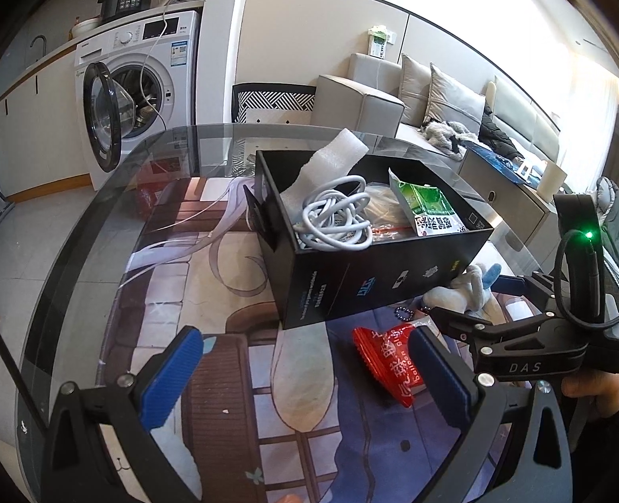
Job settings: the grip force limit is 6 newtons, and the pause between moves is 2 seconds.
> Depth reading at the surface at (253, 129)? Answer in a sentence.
That's 46.9 cm.
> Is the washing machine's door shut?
No, it is open.
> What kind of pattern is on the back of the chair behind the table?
Black and white zigzag lines
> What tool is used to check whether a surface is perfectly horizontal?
A spirit level
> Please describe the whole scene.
A glass table stands in a home, with an open black box on it holding a coiled cable, white foam and some packets. A red packet lies beside the box, and two gripper devices reach in from the front and right. Behind the table are a washing machine on the left and a light-coloured sofa with cushions on the right.
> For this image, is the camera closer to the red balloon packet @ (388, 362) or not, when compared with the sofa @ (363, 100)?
Yes
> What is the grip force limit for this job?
The grip force limit is 6 newtons.
